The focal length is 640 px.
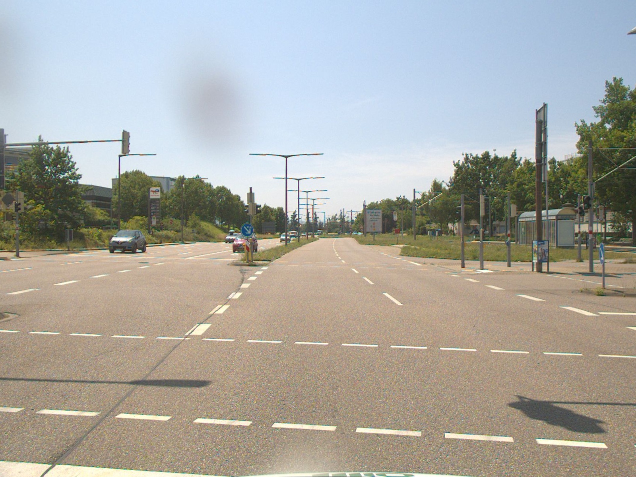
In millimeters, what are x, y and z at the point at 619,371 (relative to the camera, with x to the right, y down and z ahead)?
(3472, 1455, 7329)

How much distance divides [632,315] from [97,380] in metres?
10.3

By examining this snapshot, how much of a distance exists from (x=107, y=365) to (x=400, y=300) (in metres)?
8.63

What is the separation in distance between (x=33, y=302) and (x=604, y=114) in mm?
60349

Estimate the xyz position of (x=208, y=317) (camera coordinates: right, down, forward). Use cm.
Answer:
(-201, 140, 1187)

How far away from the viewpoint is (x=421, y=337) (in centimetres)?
967

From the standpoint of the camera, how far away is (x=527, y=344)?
915cm

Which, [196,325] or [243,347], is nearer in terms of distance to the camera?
[243,347]

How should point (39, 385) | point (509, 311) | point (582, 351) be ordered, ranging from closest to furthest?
1. point (39, 385)
2. point (582, 351)
3. point (509, 311)

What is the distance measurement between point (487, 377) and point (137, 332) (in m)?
5.61

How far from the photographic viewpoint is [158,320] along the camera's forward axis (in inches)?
448

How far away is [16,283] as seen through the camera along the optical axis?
1894 cm

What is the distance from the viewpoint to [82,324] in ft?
35.6

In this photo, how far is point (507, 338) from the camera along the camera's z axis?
9.52 m

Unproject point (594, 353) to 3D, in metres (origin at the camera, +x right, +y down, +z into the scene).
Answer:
(3.65, 1.45, 8.42)

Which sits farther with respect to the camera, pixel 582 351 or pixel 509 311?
pixel 509 311

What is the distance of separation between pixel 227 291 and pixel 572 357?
1079 cm

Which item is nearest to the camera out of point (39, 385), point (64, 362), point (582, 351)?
point (39, 385)

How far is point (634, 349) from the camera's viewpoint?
28.9ft

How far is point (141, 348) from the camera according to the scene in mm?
8688

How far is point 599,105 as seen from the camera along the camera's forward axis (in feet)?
203

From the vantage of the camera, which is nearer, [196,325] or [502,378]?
[502,378]

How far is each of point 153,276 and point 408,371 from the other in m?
16.6
